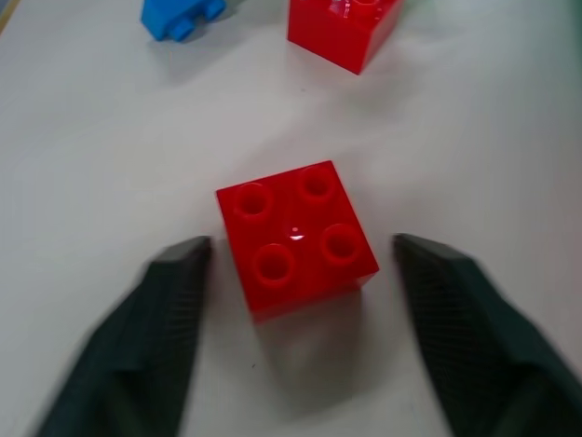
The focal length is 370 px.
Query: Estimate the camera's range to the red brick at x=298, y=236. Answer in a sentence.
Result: The camera is separated from the red brick at x=298, y=236 by 0.088 m.
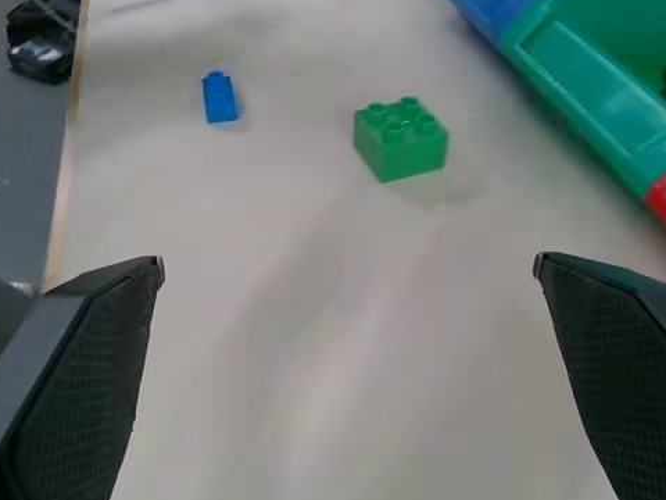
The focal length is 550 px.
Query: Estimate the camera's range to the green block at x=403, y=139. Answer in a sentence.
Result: The camera is separated from the green block at x=403, y=139 by 0.233 m.
